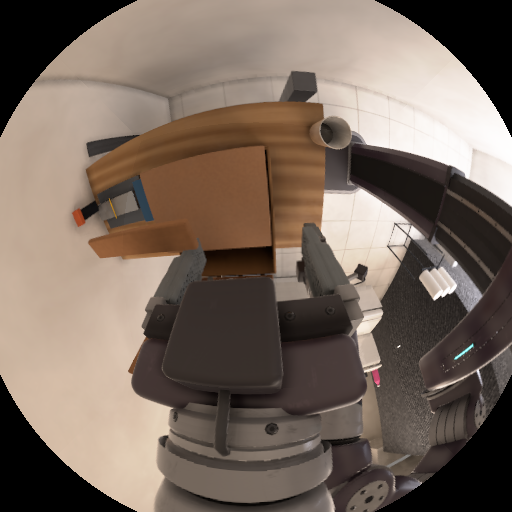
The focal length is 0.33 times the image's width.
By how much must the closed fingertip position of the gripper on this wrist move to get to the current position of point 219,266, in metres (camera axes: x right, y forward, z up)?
(-0.085, 0.251, -0.037)

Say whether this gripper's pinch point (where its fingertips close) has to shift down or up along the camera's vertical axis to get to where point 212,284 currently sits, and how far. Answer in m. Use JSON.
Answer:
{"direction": "down", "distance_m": 0.020}

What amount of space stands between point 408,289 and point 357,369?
2.12m

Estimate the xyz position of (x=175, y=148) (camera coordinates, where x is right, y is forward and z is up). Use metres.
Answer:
(-0.199, 0.329, 0.266)

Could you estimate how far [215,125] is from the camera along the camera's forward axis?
30.1 centimetres

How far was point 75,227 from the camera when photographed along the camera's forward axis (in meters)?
0.32

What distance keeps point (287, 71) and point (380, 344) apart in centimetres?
308.2

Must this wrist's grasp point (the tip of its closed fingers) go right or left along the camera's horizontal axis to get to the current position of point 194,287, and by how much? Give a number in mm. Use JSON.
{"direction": "left", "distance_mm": 16}

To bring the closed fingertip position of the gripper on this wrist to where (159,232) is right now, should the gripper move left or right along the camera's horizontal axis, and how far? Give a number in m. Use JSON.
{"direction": "left", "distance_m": 0.059}

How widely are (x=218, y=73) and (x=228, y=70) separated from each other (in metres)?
0.06

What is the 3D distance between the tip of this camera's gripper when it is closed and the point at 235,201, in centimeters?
13.9

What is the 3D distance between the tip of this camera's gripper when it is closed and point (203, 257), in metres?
0.05

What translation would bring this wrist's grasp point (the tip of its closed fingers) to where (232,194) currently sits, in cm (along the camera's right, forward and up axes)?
(-3.3, 10.3, 8.9)

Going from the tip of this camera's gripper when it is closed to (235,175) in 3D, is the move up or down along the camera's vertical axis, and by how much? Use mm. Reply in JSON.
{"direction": "up", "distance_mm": 114}

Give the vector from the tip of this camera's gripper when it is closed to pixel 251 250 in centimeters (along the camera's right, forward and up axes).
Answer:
(-0.7, 29.2, 0.4)

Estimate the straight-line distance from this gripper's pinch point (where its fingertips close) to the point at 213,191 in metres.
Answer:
0.15

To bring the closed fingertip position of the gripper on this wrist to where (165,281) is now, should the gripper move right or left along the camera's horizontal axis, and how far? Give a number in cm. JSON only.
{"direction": "left", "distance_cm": 5.8}

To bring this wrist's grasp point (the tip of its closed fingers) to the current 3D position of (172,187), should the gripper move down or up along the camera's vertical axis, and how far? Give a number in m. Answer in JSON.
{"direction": "up", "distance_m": 0.107}

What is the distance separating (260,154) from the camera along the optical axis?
0.724ft

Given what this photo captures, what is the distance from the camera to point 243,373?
0.104ft
